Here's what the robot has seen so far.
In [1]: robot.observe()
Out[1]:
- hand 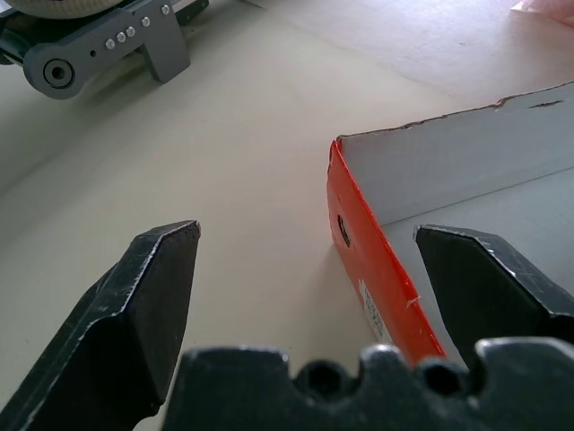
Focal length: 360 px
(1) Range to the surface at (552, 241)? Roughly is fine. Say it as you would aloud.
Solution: twenty centimetres
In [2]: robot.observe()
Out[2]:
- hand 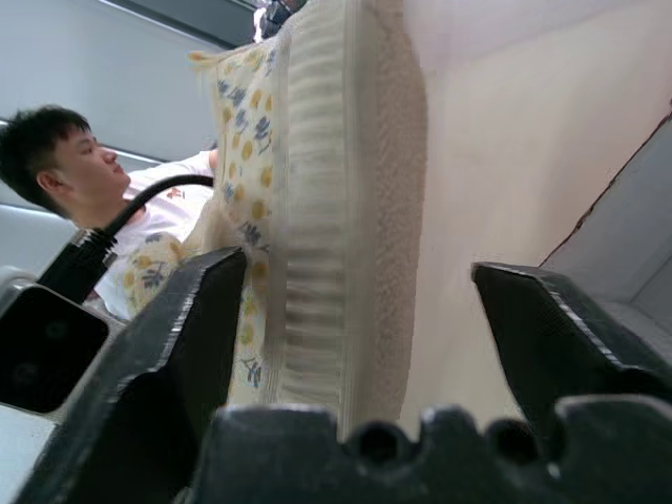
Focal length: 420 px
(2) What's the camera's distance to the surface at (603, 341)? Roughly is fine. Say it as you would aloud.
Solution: six centimetres
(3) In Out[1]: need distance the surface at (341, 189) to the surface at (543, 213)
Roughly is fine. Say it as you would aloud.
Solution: fourteen centimetres
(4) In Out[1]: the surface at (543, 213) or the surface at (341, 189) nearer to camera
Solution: the surface at (341, 189)
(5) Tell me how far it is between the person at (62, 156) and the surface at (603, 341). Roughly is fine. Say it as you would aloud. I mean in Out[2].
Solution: one hundred five centimetres
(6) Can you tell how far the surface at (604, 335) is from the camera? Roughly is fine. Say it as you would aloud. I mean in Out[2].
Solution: six centimetres
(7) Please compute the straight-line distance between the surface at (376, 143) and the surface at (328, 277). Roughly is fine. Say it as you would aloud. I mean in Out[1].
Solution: seven centimetres
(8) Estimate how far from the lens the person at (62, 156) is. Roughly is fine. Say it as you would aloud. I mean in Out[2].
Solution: eighty-nine centimetres
